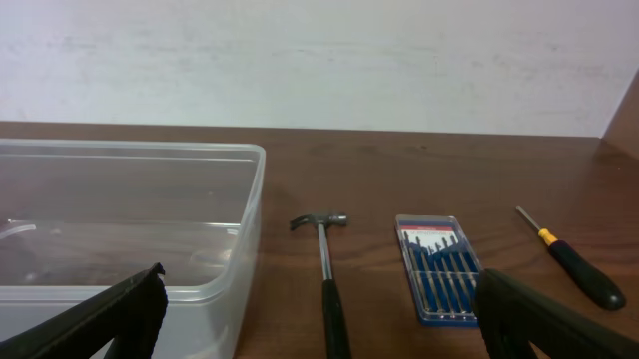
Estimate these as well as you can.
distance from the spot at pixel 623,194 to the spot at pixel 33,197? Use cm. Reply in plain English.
Roughly 74.4 centimeters in a straight line.
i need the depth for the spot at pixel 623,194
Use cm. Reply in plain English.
Depth: 45.3 centimeters.
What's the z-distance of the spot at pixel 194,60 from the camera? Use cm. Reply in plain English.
It's about 53.7 centimeters away.
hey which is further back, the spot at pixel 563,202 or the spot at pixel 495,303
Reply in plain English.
The spot at pixel 563,202 sits farther back.
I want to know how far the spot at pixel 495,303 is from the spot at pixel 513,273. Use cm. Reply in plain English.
My estimate is 29.2 centimeters.
